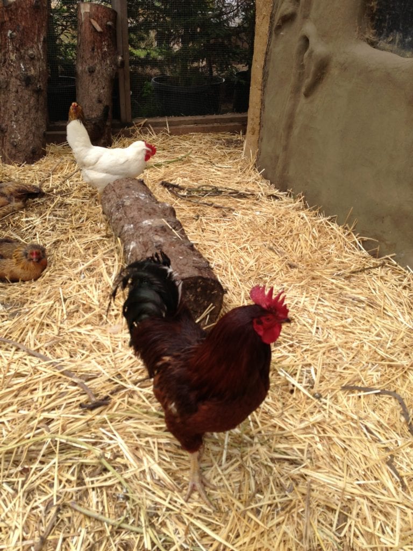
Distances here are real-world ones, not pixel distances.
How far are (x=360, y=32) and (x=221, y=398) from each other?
12.1 feet

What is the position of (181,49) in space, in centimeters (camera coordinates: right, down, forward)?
(-40, -359, 656)

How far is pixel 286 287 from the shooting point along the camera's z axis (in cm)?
352

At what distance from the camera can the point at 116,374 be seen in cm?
266

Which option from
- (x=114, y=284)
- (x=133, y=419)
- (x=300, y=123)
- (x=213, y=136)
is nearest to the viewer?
(x=133, y=419)

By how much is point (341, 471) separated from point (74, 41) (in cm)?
676

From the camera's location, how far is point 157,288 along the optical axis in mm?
2053

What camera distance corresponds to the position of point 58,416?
93.7 inches

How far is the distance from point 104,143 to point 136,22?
188 centimetres

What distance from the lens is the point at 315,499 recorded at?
80.7 inches

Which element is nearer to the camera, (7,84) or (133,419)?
(133,419)

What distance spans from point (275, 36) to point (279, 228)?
2.37m

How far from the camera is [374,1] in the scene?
3656 mm

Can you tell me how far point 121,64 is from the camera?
19.5ft

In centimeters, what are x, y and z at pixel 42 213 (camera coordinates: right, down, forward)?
(-180, -68, 454)

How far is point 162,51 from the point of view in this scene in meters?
6.51

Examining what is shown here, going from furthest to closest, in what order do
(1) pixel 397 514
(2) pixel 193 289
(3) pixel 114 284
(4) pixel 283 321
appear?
(3) pixel 114 284
(2) pixel 193 289
(1) pixel 397 514
(4) pixel 283 321

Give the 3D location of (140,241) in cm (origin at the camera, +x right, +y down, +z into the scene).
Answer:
(-52, -27, 321)

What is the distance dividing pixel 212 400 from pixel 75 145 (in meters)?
3.65

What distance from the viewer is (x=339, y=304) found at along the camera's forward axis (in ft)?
11.1

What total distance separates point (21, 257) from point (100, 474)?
6.72ft

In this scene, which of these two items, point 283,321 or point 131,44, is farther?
point 131,44
